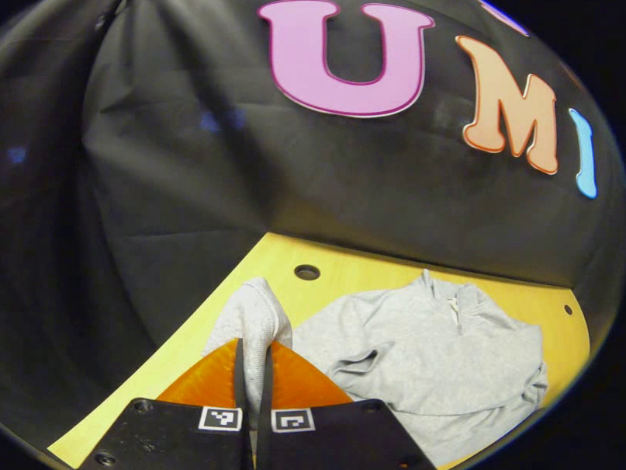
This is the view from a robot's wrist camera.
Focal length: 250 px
> Can you tell me whether pixel x=378, y=134 or pixel x=378, y=220 is closer to the camera?
pixel x=378, y=134
> Please report the distance between the lens and pixel x=453, y=347. Report lengths in inches.
11.8
> In this picture, how far from the camera is pixel x=399, y=240 (inches)?
20.9
> What distance separates pixel x=179, y=384 from pixel x=399, y=240 (inches)?
20.6
> Checking: how far is pixel x=447, y=318 from my camera right now (inches)?
14.5
> Camera-to-pixel x=179, y=384 range (inches)?
2.8
> i need the depth for pixel x=126, y=325
Report lengths in inches.
22.1
